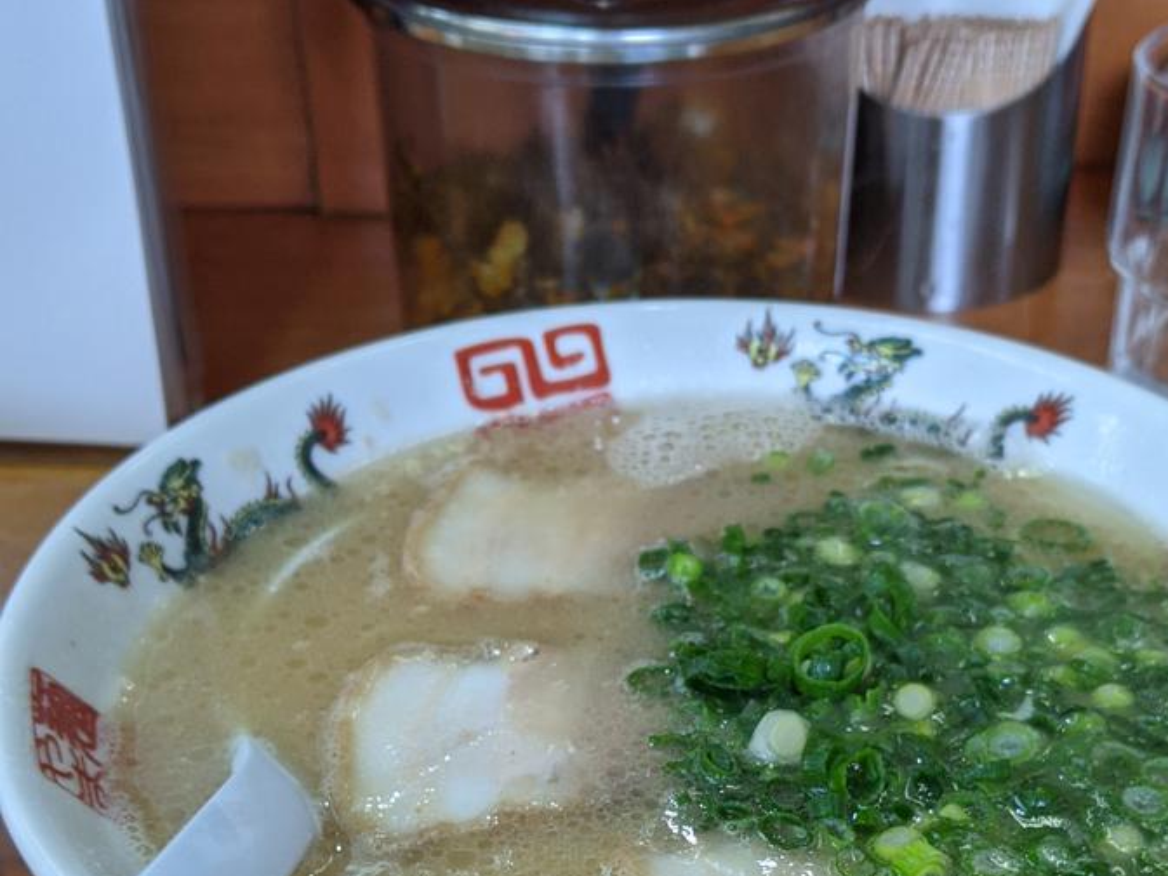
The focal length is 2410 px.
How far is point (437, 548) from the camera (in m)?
0.440
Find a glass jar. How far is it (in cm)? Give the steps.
Location: (612, 84)
Endpoints: (384, 79), (849, 92)
Size in the image = sqrt((849 - 384)^2 + (92 - 79)^2) = 465 px
Real size: about 9.6 cm
Depth = focal length * real size / size in the image = 2410 * 9.6 / 465 = 49.8 cm
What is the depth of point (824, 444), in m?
0.475
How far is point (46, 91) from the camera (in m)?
0.457
